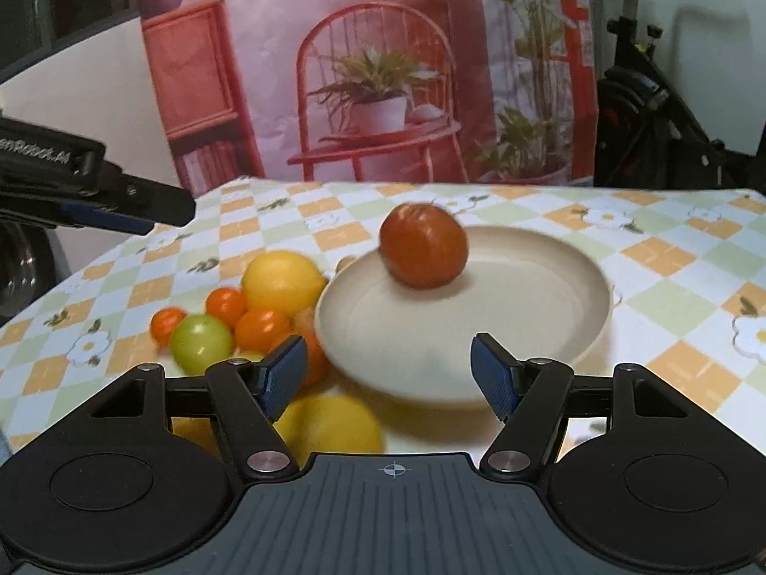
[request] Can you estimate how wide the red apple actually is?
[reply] ~2.6 in
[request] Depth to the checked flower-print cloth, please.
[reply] ~9.4 in
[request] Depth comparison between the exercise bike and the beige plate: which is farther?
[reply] the exercise bike
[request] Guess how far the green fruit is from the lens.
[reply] ~9.2 in
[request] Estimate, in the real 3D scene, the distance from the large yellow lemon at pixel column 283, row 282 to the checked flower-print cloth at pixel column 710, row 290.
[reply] ~12.7 in
